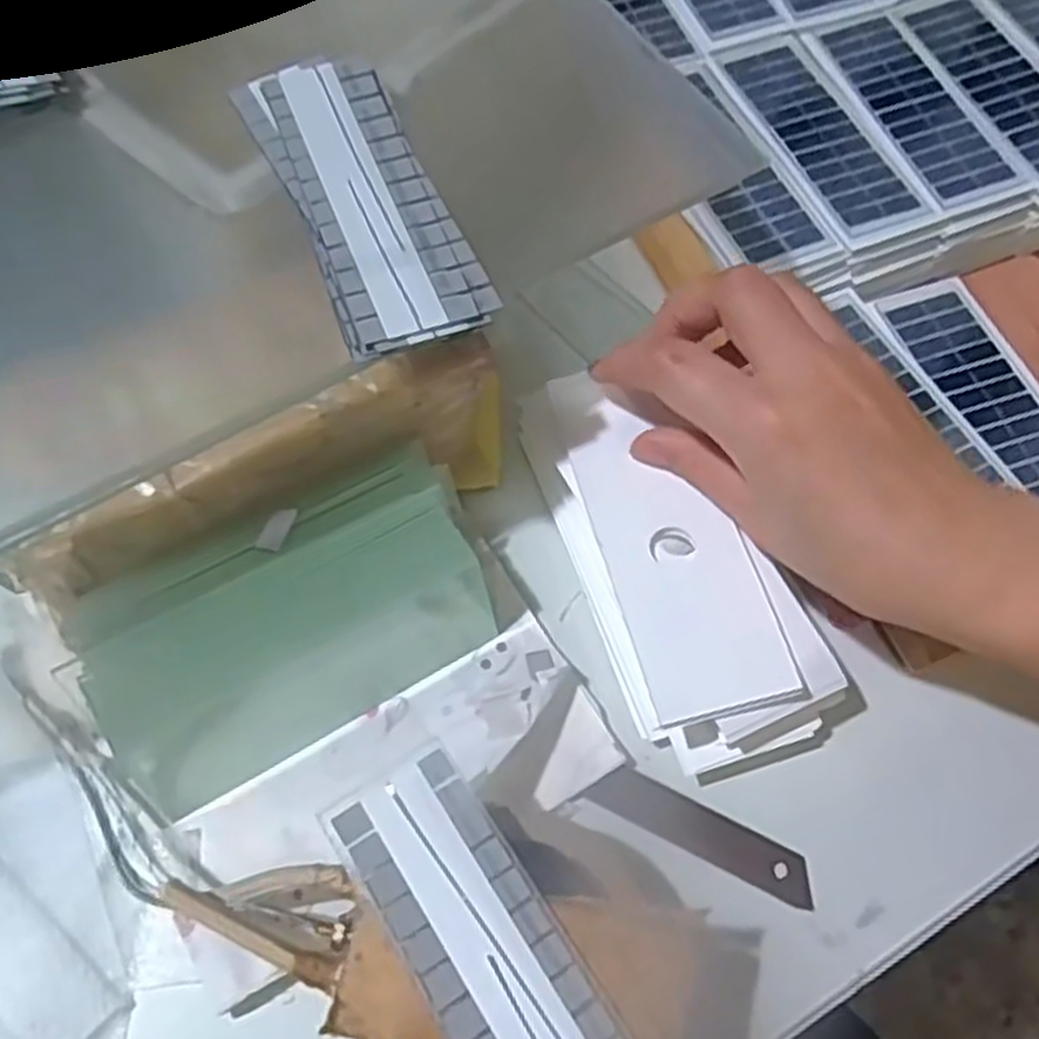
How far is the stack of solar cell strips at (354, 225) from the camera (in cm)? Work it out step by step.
Edges: (296, 64), (428, 342)
Real span ≈ 10.4 cm
Span in the image = √((428 - 296)² + (342 - 64)²) = 308 px
Focal length ≈ 890 px
Depth = focal length · real span / span in the image = 890 · 10.4 / 308 = 30.1 cm
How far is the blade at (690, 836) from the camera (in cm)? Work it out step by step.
Edges: (595, 783), (812, 896)
Real span ≈ 8.9 cm
Span in the image = √((812 - 595)² + (896 - 783)²) = 245 px
Depth = focal length · real span / span in the image = 890 · 8.9 / 245 = 32.3 cm
